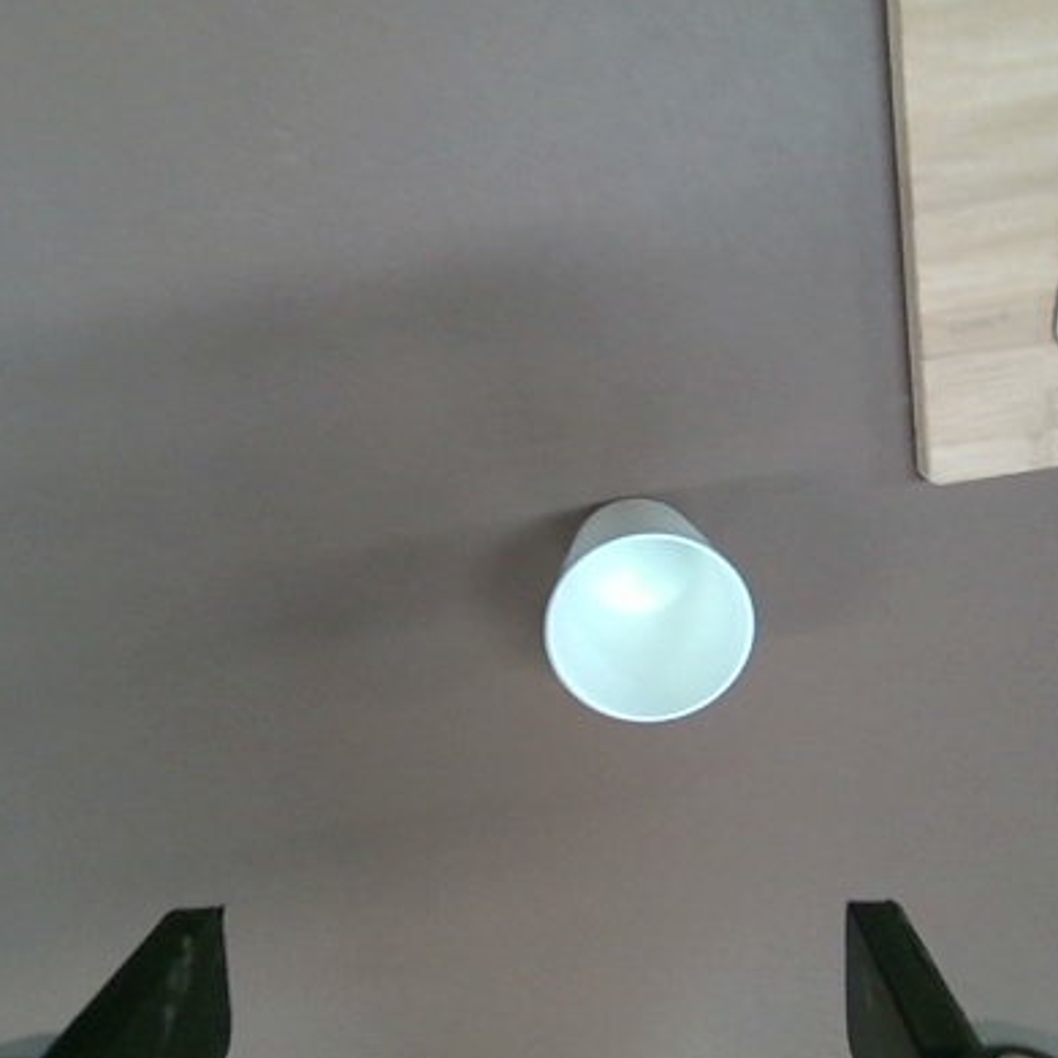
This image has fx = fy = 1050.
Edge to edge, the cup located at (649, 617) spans 8.0 cm.
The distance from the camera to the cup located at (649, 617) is 46.7 cm.
